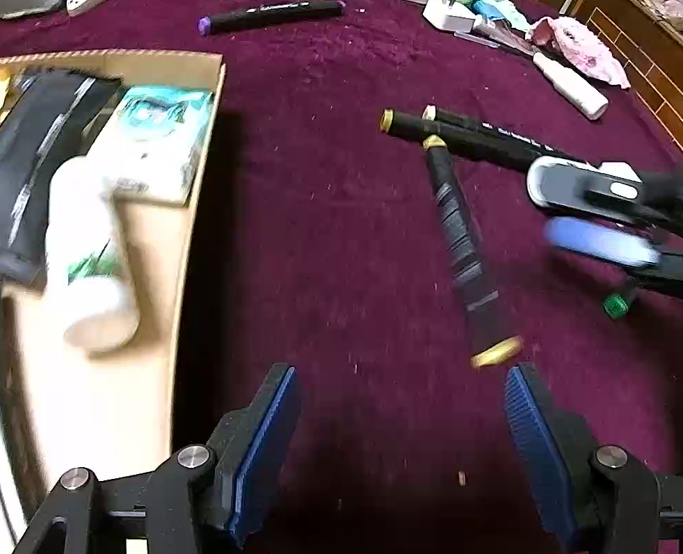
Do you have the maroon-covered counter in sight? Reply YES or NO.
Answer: YES.
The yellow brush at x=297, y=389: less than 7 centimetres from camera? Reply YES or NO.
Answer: Yellow brush not found.
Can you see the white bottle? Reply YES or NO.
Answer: YES.
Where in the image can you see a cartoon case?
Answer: Not in view.
